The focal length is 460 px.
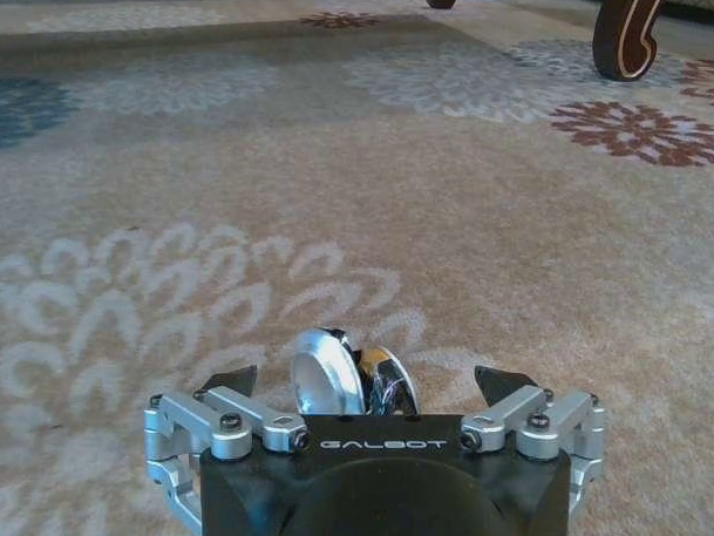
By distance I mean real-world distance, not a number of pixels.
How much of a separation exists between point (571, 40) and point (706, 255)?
80.4 cm

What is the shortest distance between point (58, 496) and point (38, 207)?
31.1 cm

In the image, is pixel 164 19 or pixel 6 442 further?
pixel 164 19

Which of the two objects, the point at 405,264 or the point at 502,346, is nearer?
the point at 502,346

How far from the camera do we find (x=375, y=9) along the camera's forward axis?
1263mm

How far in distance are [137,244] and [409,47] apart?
752 mm

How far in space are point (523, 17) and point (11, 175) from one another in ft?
4.020

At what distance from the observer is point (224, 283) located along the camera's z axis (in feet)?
1.128

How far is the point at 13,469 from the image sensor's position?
225mm

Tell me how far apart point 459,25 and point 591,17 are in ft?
1.346

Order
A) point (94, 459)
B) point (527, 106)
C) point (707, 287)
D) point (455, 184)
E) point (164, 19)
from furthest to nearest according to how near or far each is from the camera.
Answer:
point (164, 19) > point (527, 106) > point (455, 184) > point (707, 287) > point (94, 459)

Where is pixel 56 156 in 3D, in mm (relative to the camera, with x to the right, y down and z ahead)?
(-342, -127, 510)

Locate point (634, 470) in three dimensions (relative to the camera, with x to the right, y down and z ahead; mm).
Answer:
(141, 104, 235)

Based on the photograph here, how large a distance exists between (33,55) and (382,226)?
0.855 metres

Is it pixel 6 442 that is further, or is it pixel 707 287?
pixel 707 287

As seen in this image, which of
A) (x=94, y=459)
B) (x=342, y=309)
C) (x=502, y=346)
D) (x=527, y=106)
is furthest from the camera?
(x=527, y=106)

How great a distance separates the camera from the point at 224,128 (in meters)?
0.582

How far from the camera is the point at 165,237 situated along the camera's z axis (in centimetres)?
38.9

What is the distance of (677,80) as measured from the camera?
782mm

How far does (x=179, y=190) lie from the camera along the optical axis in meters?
0.452

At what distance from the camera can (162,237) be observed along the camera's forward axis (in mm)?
389

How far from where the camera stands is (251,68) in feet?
2.614

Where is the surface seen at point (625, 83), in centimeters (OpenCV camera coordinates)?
(44.0, -30.2, 76.0)
